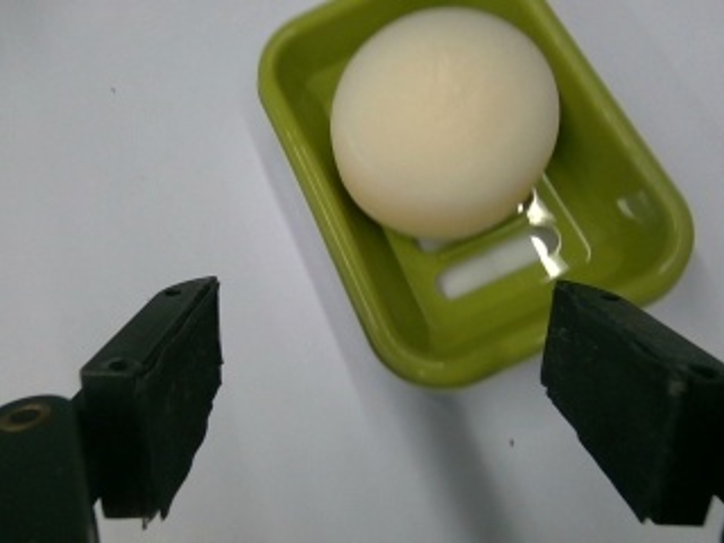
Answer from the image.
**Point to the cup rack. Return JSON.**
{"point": null}

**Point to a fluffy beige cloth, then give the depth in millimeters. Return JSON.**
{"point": null, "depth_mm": null}

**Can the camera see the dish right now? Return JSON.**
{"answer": true}

